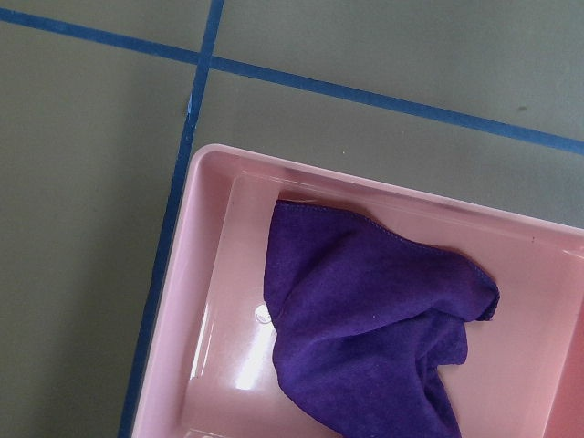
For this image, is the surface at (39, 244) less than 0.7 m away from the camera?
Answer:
yep
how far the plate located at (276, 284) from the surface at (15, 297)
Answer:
I'd need a view that shows the plate, and this one doesn't.
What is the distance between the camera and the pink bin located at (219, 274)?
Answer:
The depth is 0.353 m.
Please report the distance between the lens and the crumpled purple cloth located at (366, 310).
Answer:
The camera is 0.308 m from the crumpled purple cloth located at (366, 310).
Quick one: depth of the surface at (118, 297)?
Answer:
The camera is 0.360 m from the surface at (118, 297).
